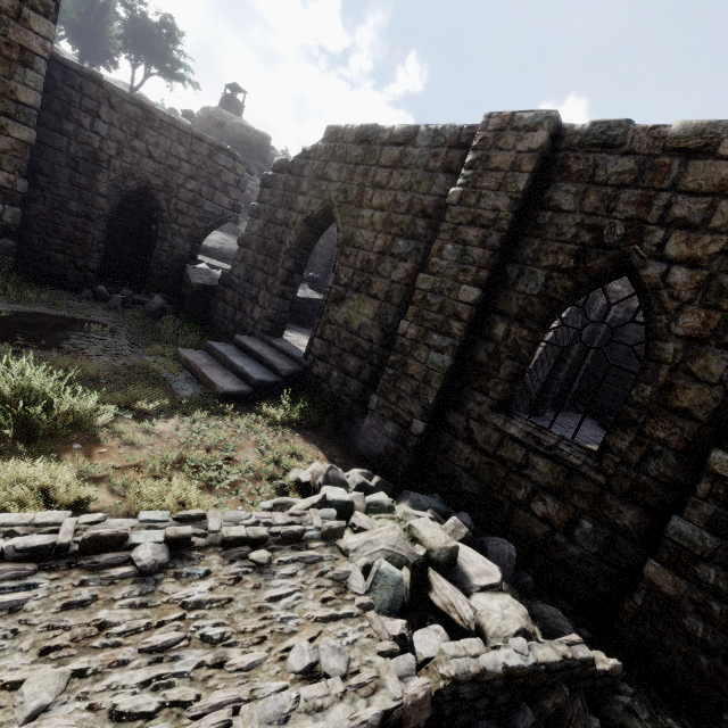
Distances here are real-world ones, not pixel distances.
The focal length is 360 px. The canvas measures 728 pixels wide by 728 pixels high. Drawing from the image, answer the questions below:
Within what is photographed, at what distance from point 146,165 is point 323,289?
24.3 ft

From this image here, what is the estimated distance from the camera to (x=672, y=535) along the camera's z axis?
4613mm

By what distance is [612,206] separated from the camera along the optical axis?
5.59 metres

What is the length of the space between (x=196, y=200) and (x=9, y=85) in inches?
201

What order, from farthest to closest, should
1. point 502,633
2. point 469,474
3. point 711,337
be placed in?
point 469,474 → point 711,337 → point 502,633

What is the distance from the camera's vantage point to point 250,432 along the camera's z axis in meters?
7.07

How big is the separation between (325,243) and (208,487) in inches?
755

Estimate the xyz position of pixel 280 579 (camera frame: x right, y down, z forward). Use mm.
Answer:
(-766, 1974, 3334)

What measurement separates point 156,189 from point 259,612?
13.6 metres

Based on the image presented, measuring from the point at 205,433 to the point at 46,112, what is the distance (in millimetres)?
10782

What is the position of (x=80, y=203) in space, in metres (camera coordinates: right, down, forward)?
(-8.72, -4.95, 11.19)

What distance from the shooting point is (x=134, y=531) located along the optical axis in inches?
121

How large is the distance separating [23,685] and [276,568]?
1760 millimetres

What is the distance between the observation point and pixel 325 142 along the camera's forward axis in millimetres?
9586

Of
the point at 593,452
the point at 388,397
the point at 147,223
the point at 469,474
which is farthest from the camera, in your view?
the point at 147,223

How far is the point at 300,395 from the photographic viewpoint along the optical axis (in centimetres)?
882

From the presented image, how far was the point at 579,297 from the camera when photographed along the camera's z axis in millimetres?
6027

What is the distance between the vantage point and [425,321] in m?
7.03

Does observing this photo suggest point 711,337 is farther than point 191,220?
No

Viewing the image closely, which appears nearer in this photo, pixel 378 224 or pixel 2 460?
pixel 2 460

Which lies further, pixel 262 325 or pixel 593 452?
pixel 262 325

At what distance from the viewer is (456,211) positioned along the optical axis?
680 centimetres

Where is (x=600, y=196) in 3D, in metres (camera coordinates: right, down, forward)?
(3.70, -2.63, 5.70)
